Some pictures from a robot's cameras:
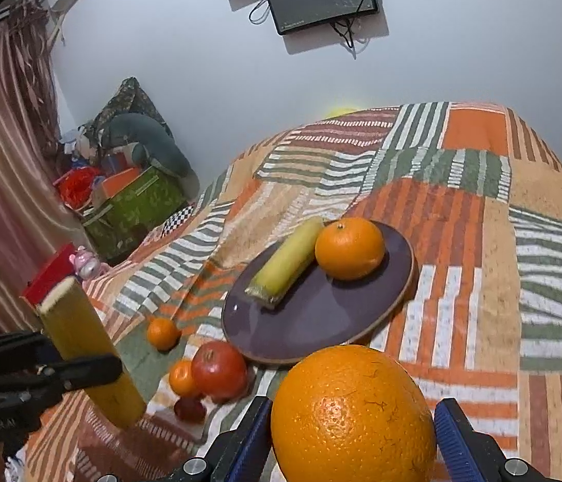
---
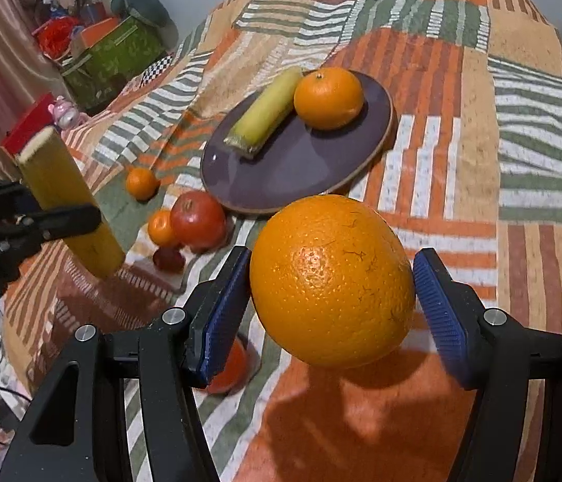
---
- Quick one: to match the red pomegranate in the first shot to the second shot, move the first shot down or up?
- Up.
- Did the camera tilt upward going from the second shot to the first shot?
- Yes.
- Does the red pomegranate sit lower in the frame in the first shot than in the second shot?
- Yes.
